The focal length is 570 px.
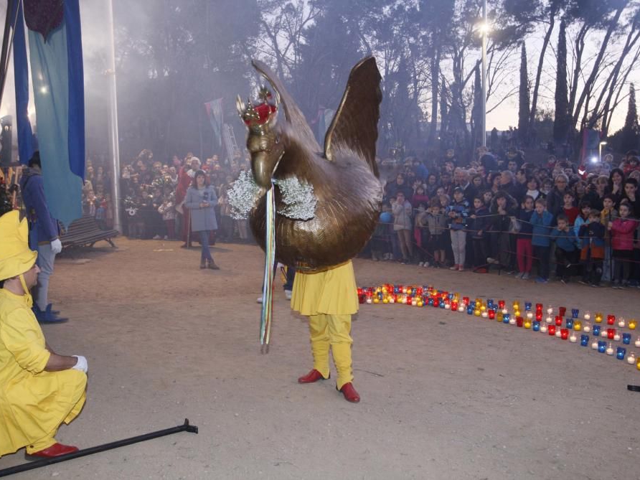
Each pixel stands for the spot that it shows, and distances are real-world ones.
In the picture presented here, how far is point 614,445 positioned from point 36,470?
12.0ft

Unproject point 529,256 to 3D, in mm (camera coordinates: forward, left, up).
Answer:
(9650, -3486, -275)

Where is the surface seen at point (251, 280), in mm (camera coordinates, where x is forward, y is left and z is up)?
(9816, 1178, -691)

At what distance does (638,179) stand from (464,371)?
6160mm

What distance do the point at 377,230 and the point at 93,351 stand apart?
7.06 m

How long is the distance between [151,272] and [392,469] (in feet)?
26.5

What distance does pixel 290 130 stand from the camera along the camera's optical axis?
3.35m

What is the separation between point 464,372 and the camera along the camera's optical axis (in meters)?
5.16

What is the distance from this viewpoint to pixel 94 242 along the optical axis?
13.2 metres

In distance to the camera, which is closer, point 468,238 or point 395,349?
point 395,349

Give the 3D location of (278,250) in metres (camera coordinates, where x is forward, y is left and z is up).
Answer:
(3.57, 0.26, -0.06)

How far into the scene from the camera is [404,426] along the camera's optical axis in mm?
4060

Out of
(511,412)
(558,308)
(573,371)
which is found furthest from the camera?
(558,308)

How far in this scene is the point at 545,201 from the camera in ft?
31.5

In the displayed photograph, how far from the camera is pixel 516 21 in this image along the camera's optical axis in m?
20.9

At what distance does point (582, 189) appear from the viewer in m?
9.82

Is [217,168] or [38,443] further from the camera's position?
[217,168]

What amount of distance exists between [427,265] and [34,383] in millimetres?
8400

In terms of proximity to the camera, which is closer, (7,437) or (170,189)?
(7,437)

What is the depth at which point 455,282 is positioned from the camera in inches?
372

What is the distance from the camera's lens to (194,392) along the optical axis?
4.69 metres

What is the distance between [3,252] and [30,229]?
363 centimetres

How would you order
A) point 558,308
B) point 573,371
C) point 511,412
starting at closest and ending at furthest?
point 511,412, point 573,371, point 558,308
